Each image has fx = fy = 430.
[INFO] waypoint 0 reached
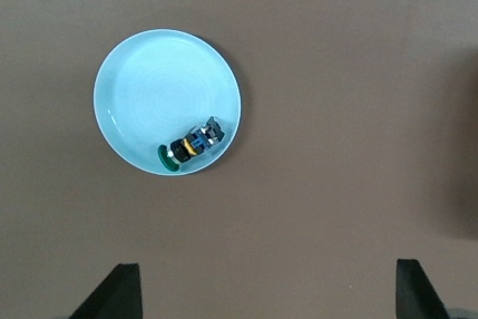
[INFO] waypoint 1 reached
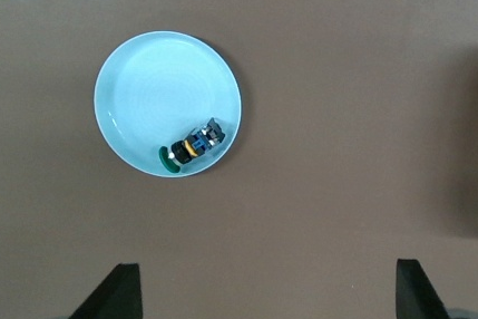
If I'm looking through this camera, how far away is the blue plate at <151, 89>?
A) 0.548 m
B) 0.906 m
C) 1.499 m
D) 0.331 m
A
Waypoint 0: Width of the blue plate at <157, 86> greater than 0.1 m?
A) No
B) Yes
B
